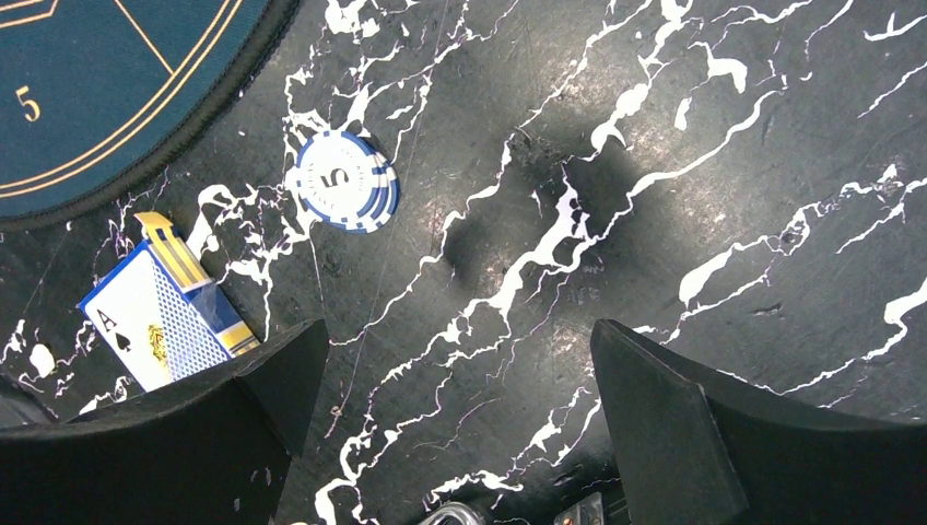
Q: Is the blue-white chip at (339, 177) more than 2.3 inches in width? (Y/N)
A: N.
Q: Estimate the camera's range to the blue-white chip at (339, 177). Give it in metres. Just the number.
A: 0.206
